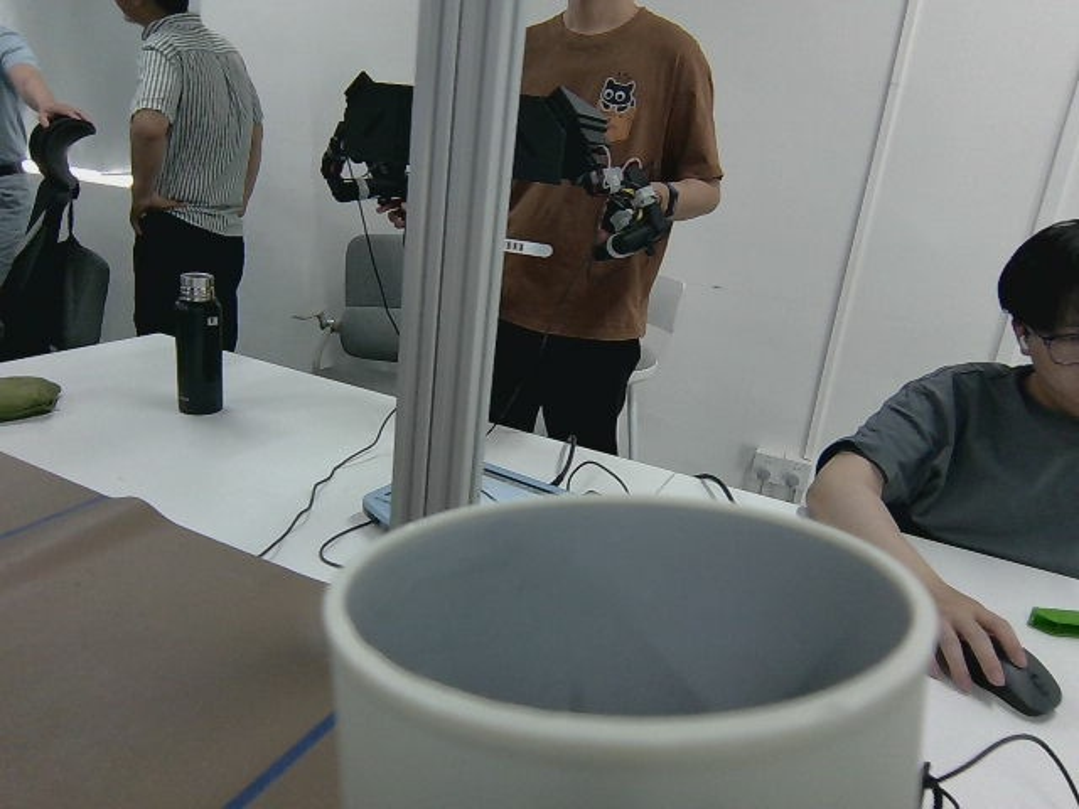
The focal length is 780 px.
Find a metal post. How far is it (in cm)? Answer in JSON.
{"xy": [469, 49], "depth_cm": 46.9}
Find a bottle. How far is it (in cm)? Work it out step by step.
Pixel: (196, 307)
Endpoints: (198, 273), (198, 413)
Span in the image = 413 - 273 = 140 px
Physical span ≈ 22.9 cm
Depth = focal length · physical span / span in the image = 780 · 22.9 / 140 = 127.6 cm
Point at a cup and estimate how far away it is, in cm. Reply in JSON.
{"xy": [597, 653], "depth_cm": 15.3}
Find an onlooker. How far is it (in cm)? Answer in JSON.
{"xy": [196, 113], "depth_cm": 211.9}
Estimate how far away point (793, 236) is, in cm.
224.1
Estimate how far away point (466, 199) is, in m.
0.495
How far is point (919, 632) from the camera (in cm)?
10.8
